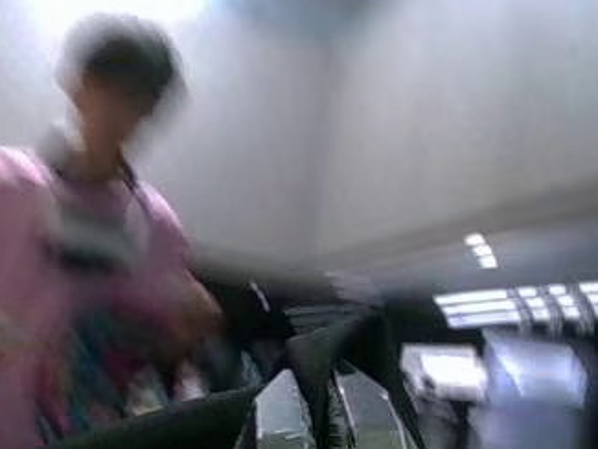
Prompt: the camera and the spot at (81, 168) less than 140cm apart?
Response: Yep.

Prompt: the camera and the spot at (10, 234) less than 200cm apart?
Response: Yep.

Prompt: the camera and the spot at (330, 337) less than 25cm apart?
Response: Yep.

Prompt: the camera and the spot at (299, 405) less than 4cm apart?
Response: Nope.

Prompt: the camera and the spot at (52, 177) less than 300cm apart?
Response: Yep.

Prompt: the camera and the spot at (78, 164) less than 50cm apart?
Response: Nope.

